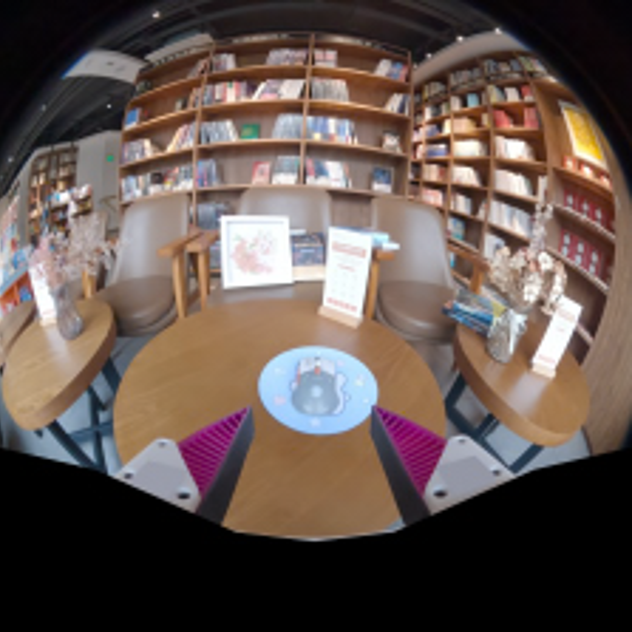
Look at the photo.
[request] Along the viewing direction, how far away is point 273,219, in m?
[reply] Its depth is about 0.95 metres.
[request] Report the depth value at point 208,222. Answer in m.
[reply] Roughly 1.78 metres from the viewpoint.
[request] Of point 267,259 and point 188,162, which sits deeper in the scene?
[reply] Point 188,162 is more distant.
[request] how far point 273,219 from point 160,179
Answer in m.
[reply] Around 1.61 metres.
[request] Distance of point 160,179 from the lens, in m?
[reply] Roughly 1.62 metres from the viewpoint.
[request] depth from camera for point 437,378
Answer in m.
[reply] 1.18 metres from the camera.
[request] 0.9 metres — is point 406,154 closer than that to the camera?
[reply] no
[request] Between point 208,222 and point 437,378, what's the distance, in m?
[reply] The distance is about 1.97 metres.
